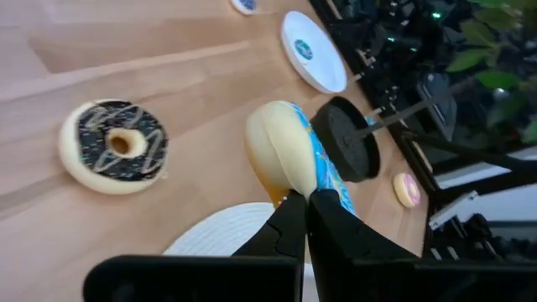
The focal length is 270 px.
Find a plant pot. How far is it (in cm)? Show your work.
Pixel: (338, 121)
Endpoints: (327, 102), (368, 177)
Apparent size = √((368 − 327)² + (177 − 102)²) = 85 px
Actual size ≈ 11.3 cm
Distance from the camera = focal length × actual size ÷ apparent size = 270 × 11.3 ÷ 85 = 35.9 cm
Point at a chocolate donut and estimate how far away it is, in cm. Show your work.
Pixel: (112, 137)
Endpoints: (110, 193), (116, 100)
Apparent size = √((116 − 110)² + (193 − 100)²) = 93 px
Actual size ≈ 7.6 cm
Distance from the camera = focal length × actual size ÷ apparent size = 270 × 7.6 ÷ 93 = 22.1 cm
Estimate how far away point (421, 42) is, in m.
0.599
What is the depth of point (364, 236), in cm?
6.7
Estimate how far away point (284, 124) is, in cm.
11.5
